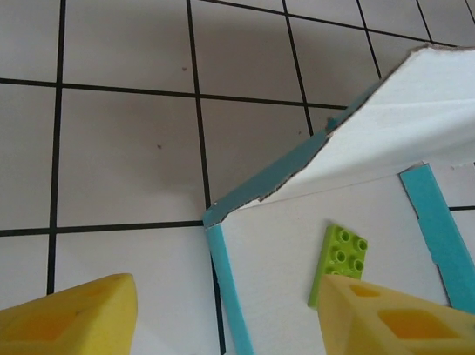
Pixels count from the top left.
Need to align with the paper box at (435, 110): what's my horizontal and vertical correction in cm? right by 8.0cm, up by 3.3cm
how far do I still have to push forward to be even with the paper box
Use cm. 5.8cm
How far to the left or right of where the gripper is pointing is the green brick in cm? right by 9.0cm
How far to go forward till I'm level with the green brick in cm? 13.6cm
